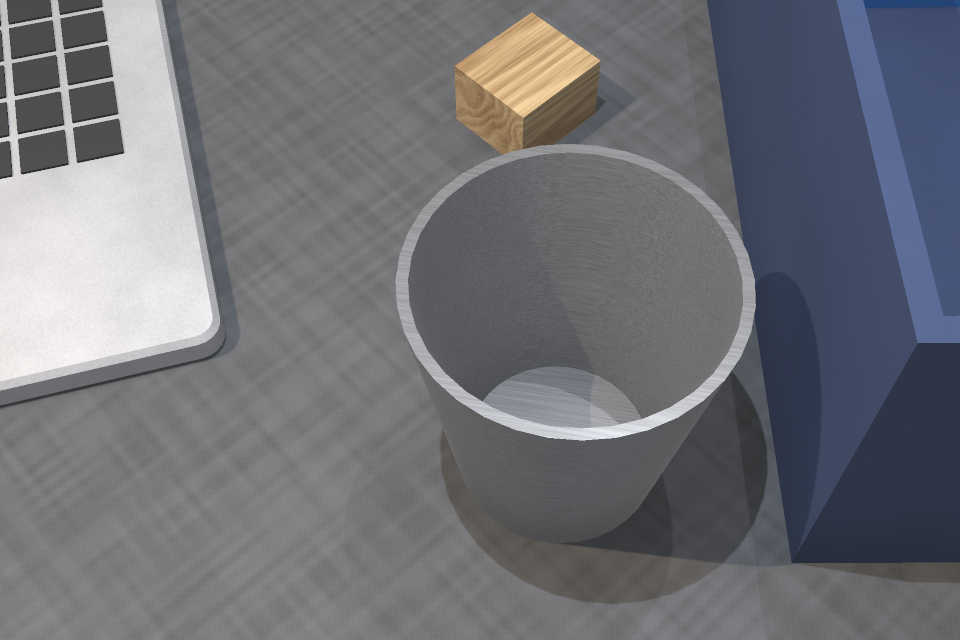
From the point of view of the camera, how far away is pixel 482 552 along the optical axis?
34.2 centimetres

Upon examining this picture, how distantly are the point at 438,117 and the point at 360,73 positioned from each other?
3.7cm

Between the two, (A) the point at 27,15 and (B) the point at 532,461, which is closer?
(B) the point at 532,461

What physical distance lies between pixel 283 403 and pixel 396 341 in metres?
0.041

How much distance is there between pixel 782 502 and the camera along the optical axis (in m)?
0.350

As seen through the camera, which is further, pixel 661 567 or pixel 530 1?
pixel 530 1

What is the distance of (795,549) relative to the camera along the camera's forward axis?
13.20 inches

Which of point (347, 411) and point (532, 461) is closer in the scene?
point (532, 461)

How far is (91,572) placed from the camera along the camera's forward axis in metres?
0.340

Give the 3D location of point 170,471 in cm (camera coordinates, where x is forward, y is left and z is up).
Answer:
(35.7, 9.4, -4.6)

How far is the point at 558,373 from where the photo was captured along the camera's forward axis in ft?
1.214

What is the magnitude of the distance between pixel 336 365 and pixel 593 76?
0.137 meters

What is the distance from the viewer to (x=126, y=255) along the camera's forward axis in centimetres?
38.6

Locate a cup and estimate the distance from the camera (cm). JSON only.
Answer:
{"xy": [571, 328], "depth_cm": 35.7}

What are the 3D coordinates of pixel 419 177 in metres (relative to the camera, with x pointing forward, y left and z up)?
(0.419, 0.021, 0.051)

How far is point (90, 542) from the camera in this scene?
0.345 m

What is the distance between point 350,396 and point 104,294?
86 mm

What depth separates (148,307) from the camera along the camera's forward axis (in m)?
0.375
